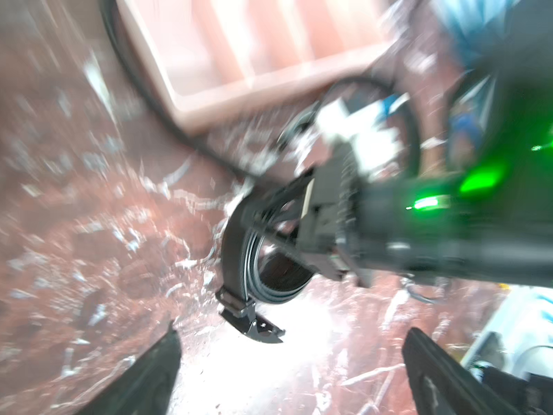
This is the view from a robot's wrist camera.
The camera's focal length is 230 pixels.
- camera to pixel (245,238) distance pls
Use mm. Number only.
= 201
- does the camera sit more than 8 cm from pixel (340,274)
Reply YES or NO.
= YES
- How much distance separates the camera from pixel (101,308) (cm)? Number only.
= 21.8
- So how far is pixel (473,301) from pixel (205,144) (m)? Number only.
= 0.555
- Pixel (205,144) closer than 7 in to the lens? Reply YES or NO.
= NO
